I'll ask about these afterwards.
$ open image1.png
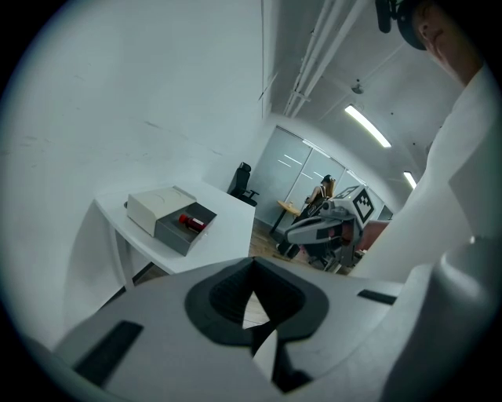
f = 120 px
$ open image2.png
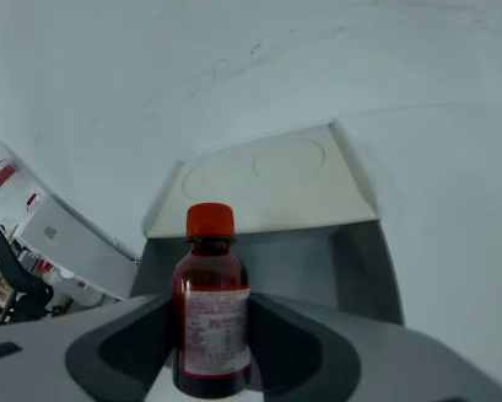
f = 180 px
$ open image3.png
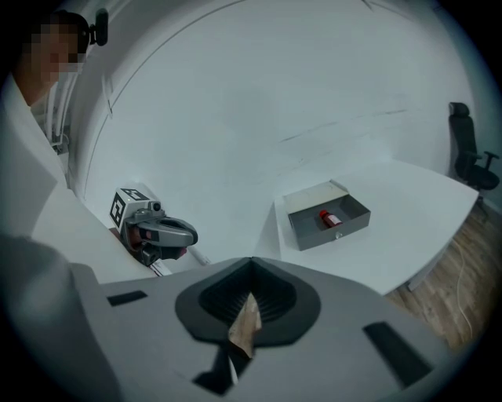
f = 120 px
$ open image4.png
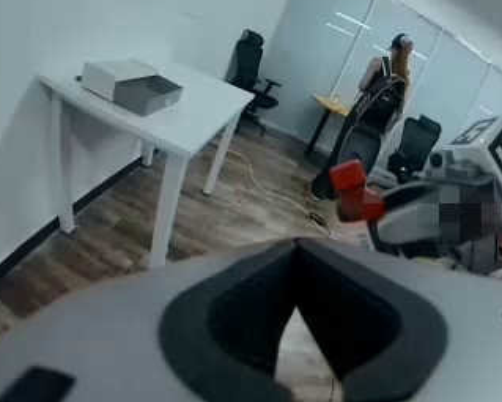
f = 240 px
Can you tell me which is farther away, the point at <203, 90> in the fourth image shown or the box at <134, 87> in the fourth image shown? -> It's the point at <203, 90> in the fourth image shown.
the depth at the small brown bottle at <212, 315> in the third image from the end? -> Looks like 0.08 meters.
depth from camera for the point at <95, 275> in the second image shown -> About 0.73 meters from the camera.
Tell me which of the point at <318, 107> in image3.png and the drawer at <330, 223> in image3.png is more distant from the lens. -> The point at <318, 107> in image3.png.
